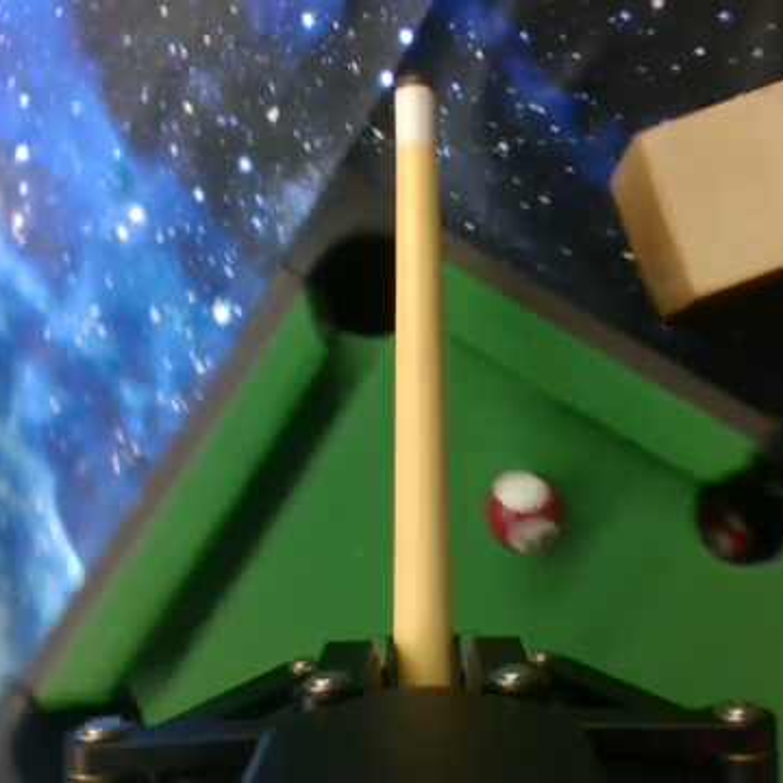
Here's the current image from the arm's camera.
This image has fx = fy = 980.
Jaw opening for the ball at (x=523, y=499)?
Answer: Probably around 2 cm.
which one closer to camera, the ball at (x=523, y=499) or the cue at (x=420, y=399)?
Answer: The cue sits closer.
how far away is the tan wooden cube at (x=734, y=194) from the camera in this shot
Answer: Looks like 31 cm.
